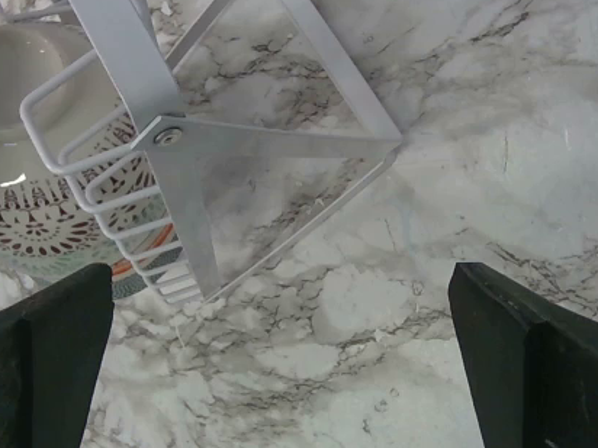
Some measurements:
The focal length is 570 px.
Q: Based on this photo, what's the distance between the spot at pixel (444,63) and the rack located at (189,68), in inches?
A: approx. 7.9 in
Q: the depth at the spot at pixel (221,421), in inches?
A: approx. 18.3 in
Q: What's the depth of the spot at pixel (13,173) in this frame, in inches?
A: approx. 8.8 in
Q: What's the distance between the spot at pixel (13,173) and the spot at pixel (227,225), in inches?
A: approx. 8.1 in
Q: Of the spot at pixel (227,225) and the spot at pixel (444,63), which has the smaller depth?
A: the spot at pixel (444,63)
